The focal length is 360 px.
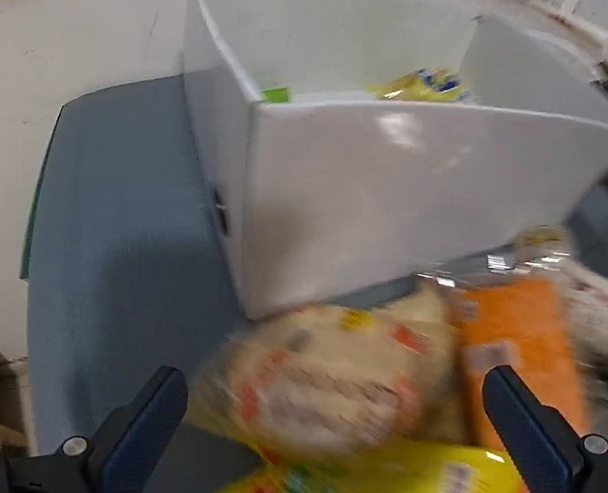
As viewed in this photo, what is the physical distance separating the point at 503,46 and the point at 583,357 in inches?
11.51

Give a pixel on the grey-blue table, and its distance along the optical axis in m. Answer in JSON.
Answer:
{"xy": [122, 223], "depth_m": 0.202}

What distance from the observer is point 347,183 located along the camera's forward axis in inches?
4.55

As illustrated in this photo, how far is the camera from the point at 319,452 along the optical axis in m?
0.11

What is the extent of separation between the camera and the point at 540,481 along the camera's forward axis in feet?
0.19

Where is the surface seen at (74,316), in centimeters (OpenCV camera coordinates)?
(-12.4, 3.5, 16.2)

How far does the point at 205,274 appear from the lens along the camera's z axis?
19.0 centimetres

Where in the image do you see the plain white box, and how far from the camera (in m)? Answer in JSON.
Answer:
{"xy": [402, 176], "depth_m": 0.122}

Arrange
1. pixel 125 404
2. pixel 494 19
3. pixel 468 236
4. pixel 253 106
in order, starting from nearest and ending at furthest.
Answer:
pixel 253 106
pixel 125 404
pixel 468 236
pixel 494 19

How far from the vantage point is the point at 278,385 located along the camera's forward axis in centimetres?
12.3

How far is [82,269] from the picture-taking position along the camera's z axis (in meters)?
0.18

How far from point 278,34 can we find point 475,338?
25.8cm

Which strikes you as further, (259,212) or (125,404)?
(125,404)

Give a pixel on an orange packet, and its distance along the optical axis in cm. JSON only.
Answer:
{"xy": [519, 327], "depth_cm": 14.0}

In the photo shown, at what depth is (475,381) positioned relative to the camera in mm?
137

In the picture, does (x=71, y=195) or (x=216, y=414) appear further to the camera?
(x=71, y=195)

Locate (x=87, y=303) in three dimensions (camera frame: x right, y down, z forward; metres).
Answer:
(-0.118, 0.029, 0.168)

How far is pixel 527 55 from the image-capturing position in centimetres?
25.0

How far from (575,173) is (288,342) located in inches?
8.00

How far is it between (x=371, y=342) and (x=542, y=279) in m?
0.10
